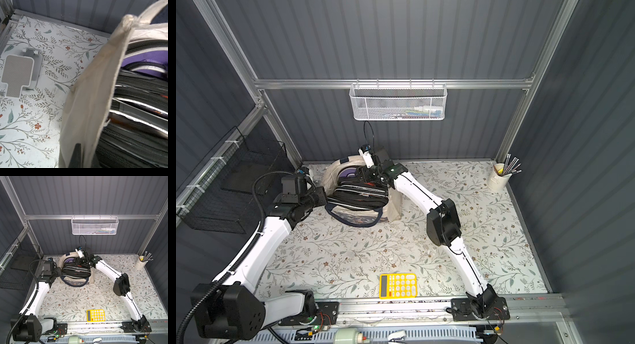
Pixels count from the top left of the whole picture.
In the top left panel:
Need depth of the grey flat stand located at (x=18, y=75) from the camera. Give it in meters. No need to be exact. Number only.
0.26

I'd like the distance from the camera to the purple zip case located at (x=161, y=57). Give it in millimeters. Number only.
148

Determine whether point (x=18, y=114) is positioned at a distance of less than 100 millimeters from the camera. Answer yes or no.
No.

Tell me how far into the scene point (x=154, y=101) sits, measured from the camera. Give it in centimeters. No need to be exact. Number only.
15

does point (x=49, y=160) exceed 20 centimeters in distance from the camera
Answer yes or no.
Yes.

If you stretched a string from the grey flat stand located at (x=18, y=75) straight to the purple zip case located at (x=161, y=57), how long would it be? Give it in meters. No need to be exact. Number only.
0.28

